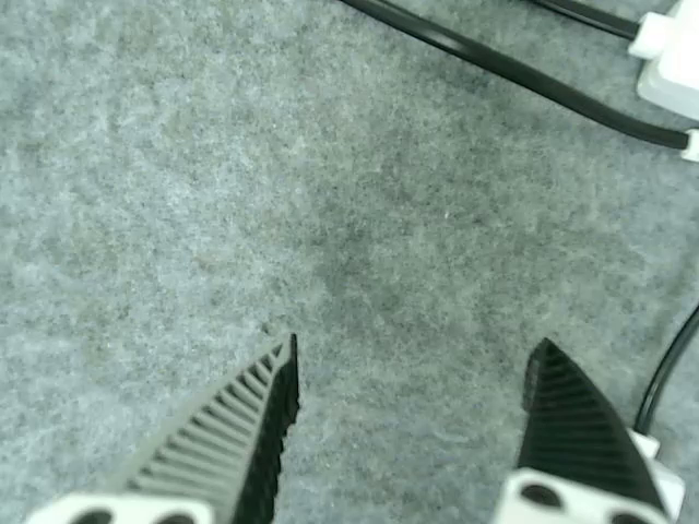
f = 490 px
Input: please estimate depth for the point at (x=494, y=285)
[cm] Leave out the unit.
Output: 15.8
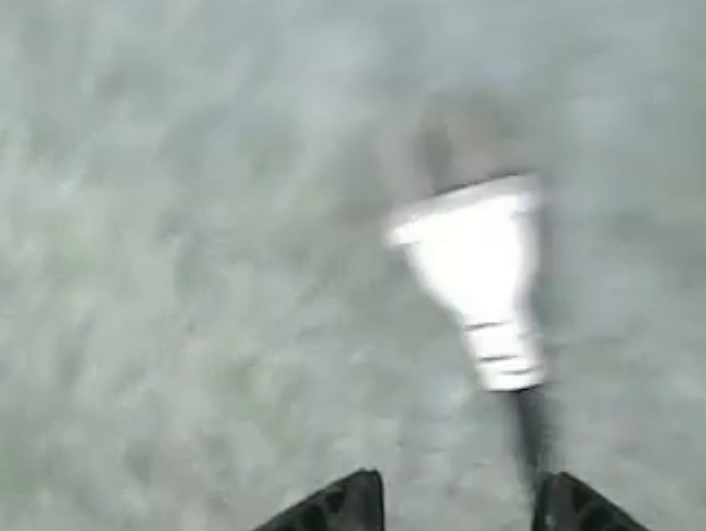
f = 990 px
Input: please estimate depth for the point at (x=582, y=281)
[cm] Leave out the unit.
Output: 18.8
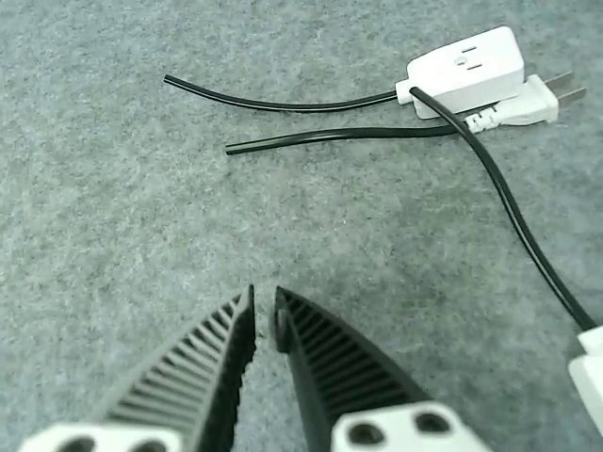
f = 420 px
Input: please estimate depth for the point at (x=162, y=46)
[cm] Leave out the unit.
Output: 27.6
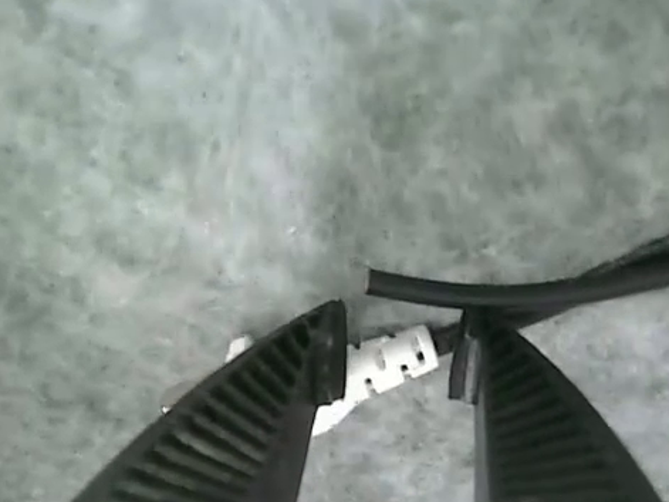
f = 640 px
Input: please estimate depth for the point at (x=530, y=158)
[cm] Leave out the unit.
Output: 10.9
